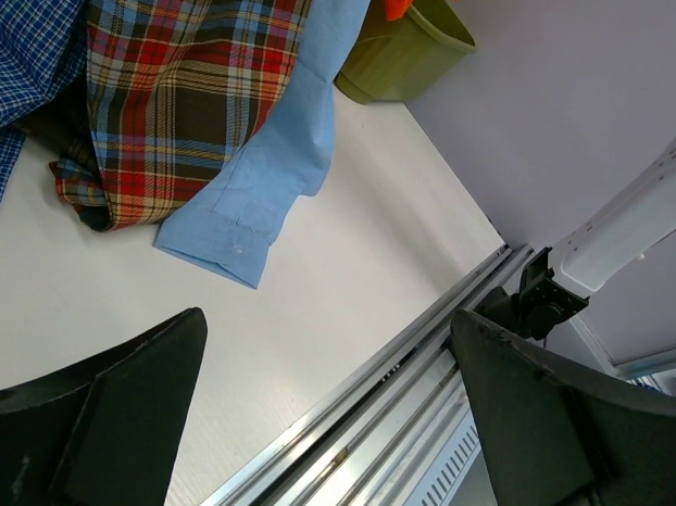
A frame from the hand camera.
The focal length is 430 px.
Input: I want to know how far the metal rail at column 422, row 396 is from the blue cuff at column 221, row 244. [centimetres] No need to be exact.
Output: 28 centimeters
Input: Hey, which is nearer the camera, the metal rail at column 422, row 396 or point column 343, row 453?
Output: Point column 343, row 453
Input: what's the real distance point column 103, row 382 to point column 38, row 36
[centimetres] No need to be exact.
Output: 30 centimeters
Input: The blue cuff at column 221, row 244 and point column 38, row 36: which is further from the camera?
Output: The blue cuff at column 221, row 244
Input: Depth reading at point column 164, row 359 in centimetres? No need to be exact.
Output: 11 centimeters
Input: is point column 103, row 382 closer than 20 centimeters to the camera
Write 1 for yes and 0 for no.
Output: 1
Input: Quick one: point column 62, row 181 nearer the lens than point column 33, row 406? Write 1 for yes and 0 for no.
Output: 0
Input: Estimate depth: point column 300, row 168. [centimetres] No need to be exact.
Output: 50 centimeters
